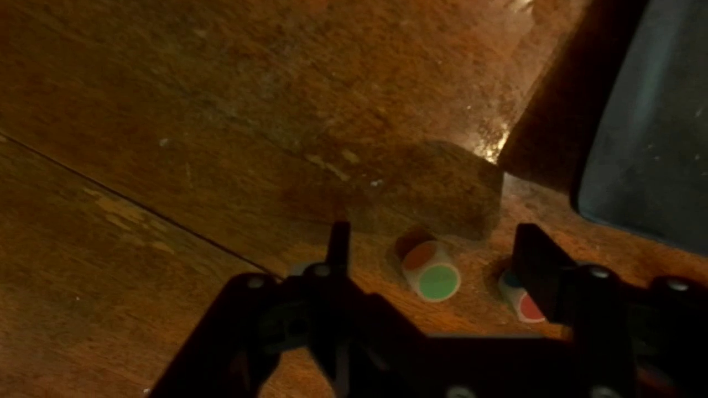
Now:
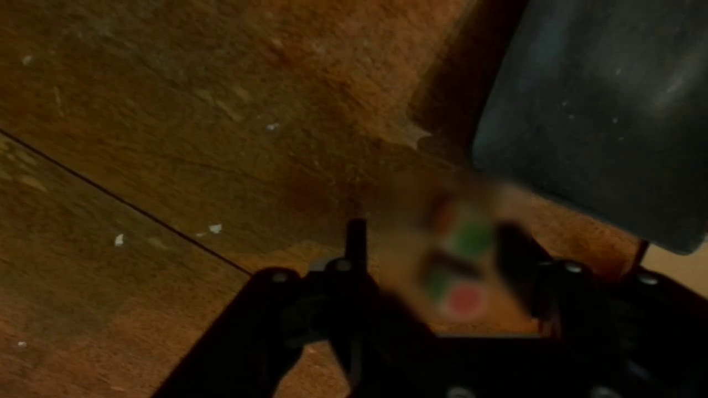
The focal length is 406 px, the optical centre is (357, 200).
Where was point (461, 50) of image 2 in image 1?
[547, 103]
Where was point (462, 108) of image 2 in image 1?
[548, 154]
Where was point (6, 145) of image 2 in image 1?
[142, 215]
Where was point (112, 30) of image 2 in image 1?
[237, 110]
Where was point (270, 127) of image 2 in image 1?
[374, 183]
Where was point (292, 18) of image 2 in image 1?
[395, 87]
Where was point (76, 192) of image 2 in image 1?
[201, 253]
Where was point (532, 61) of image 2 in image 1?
[627, 116]
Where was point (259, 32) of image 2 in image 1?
[366, 102]
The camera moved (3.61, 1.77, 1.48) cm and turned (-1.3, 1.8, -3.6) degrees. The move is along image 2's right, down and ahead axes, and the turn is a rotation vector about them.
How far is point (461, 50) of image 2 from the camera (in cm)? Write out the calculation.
In image 1: (547, 103)
Lens distortion: small
Without the rotation = (547, 103) rotated by (1.3, -1.8, 3.6) degrees = (539, 106)
Parallax in x = 539 - 461 = 78 px
Pixels from centre = 539 - 357 = 182 px
Depth = (focal length * move right - pixels from centre * move ahead) / parallax = (406 * 3.61 - 182 * 1.48) / 78 = (1465.66 - 269.36) / 78 = 1196.3 / 78 = 15.3 cm
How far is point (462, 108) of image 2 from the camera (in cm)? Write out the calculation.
In image 1: (548, 154)
Lens distortion: small
Without the rotation = (548, 154) rotated by (1.3, -1.8, 3.6) degrees = (536, 157)
Parallax in x = 536 - 462 = 74 px
Pixels from centre = 536 - 357 = 179 px
Depth = (focal length * move right - pixels from centre * move ahead) / parallax = (406 * 3.61 - 179 * 1.48) / 74 = (1465.66 - 264.92) / 74 = 1200.74 / 74 = 16.2 cm
